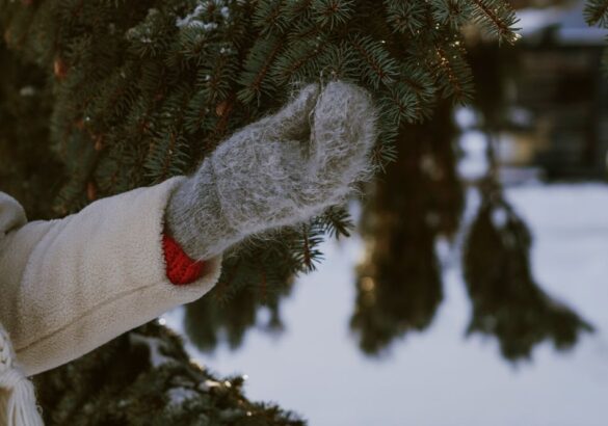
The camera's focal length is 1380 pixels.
[request] what is distance of the hanging pine bough @ (406, 236) to the camera
Use a full sentence.
[reply] The camera depth at the hanging pine bough @ (406, 236) is 3.03 m.
[request] Distance, the gray knitted mitten @ (276, 169) to the red knitted cuff @ (180, 263)? Use a full sentence.
[reply] The 3D distance between the gray knitted mitten @ (276, 169) and the red knitted cuff @ (180, 263) comes to 0.17 m.
[request] In this picture, how far from the camera is the red knitted cuff @ (180, 263)? Use a full sentence.
[reply] The red knitted cuff @ (180, 263) appears at a camera distance of 1.38 m.
[request] Estimate how far from the lens the gray knitted mitten @ (276, 169) is. Use a full sentence.
[reply] The distance from the camera to the gray knitted mitten @ (276, 169) comes out to 1.28 m.
[request] Can you tell how far the point at (150, 245) is from the camera? Use a full sentence.
[reply] The range from the camera to the point at (150, 245) is 1.38 m.
